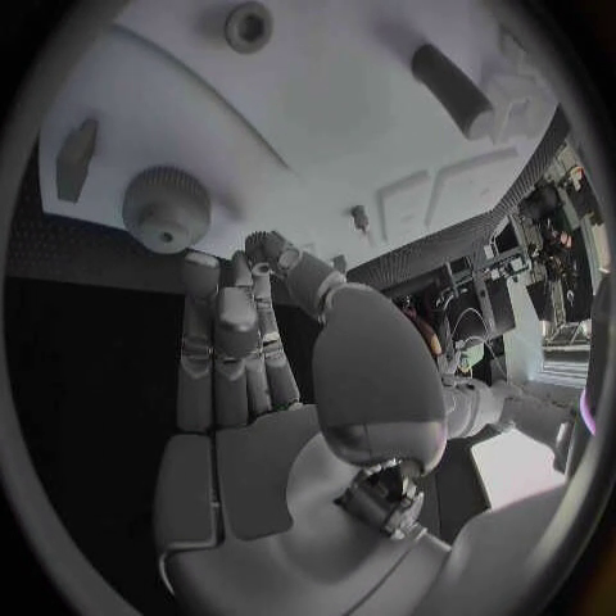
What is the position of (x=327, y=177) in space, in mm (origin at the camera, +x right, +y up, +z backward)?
(19, 77, -114)

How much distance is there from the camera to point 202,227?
9.7cm

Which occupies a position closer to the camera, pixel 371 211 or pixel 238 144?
pixel 238 144

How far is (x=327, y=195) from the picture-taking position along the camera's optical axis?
0.432 ft

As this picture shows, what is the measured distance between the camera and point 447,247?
336mm

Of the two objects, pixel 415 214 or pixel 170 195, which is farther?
pixel 415 214

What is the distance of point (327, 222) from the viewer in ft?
0.549

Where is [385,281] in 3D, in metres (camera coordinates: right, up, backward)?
(0.280, 0.070, -0.544)

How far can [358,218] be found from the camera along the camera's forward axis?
152 millimetres

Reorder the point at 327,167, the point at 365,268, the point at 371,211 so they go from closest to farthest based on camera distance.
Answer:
the point at 327,167
the point at 371,211
the point at 365,268

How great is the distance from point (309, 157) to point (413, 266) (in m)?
0.481

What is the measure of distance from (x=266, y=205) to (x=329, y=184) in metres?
0.051

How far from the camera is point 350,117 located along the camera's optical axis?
69mm

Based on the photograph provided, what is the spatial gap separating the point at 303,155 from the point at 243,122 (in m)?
0.037

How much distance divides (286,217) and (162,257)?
5.20 inches

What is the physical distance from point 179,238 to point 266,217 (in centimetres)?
7.3

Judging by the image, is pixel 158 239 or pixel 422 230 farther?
pixel 422 230

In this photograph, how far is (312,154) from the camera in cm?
8.7

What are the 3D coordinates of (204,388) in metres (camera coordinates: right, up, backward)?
(-0.049, -0.032, -0.074)

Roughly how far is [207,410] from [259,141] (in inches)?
4.62

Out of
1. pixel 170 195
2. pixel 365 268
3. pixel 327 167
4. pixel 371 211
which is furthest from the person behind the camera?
pixel 365 268

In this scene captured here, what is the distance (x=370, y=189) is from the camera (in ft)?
0.432

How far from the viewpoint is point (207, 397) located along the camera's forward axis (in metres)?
0.074
